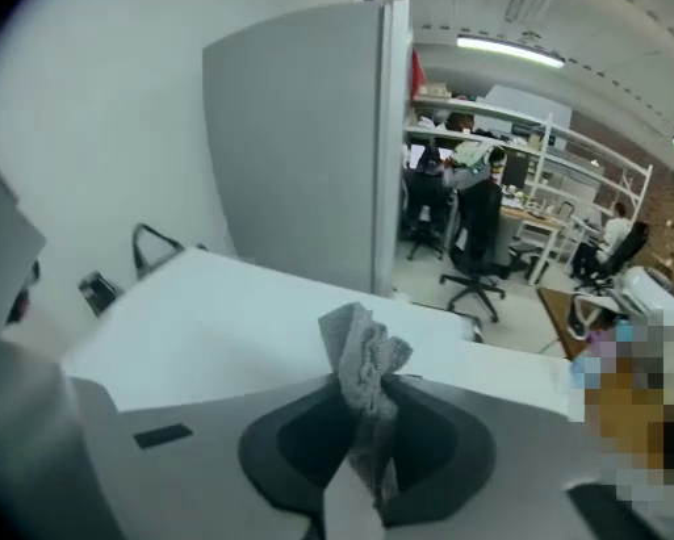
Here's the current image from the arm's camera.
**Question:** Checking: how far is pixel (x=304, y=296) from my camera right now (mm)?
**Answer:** 243 mm

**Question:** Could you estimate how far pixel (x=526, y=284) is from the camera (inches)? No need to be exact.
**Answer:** 59 in

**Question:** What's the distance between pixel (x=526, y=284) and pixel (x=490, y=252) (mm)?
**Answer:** 1044 mm

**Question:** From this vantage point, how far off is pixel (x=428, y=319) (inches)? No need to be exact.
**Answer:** 8 in

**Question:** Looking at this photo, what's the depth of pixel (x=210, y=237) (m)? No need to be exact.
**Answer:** 0.70 m

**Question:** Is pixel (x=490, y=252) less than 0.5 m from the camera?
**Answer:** No

